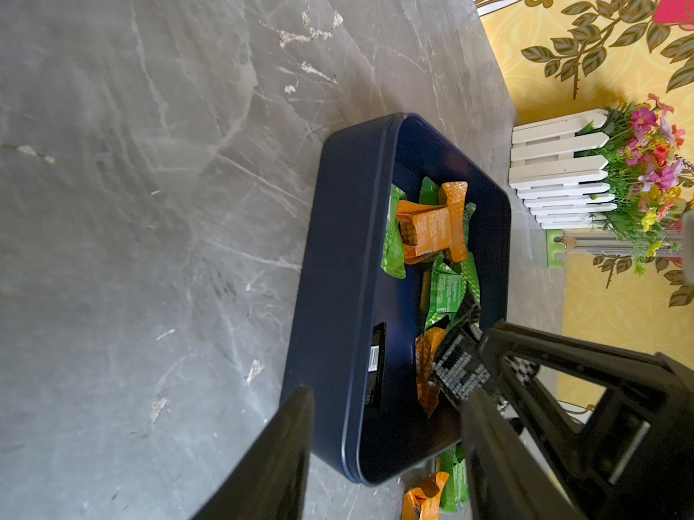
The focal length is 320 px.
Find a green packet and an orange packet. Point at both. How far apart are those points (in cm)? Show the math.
Green packet: pixel (394, 252), depth ~ 23.6 cm
Orange packet: pixel (451, 195), depth ~ 28.1 cm
Offset in the image plane ~ 6.8 cm
Depth offset = 28.1 - 23.6 = 4.5 cm
Straight-line distance = sqrt(offset in the image plane**2 + depth offset**2) = sqrt(6.8**2 + 4.5**2) = 8.2 cm
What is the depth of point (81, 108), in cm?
12.1
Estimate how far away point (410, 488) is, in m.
0.274
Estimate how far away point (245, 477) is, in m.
0.062
